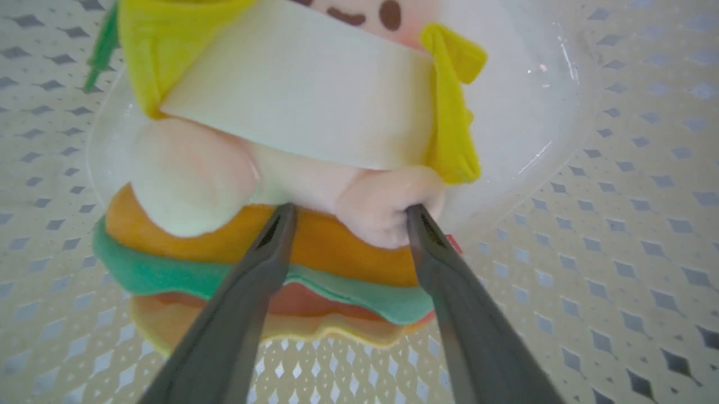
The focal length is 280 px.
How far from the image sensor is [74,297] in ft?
0.450

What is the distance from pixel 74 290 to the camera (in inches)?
5.45

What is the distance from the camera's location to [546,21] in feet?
0.400

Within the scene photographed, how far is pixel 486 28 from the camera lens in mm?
132

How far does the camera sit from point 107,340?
0.455ft

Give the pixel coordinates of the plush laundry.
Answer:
(292, 101)

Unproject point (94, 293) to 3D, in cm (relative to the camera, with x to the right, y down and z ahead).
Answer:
(-14.5, 4.5, 14.5)

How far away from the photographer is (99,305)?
0.144 m

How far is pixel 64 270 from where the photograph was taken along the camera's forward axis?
0.137 meters

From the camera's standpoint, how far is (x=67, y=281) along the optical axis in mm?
137
